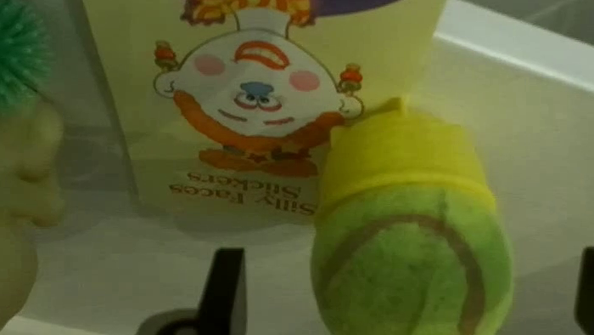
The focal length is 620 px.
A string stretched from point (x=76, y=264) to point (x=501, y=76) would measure 28.2 centimetres.
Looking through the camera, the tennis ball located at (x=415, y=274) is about 16.3 centimetres away.
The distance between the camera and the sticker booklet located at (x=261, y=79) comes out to 20.5 centimetres.
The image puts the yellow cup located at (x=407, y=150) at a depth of 19.3 centimetres.
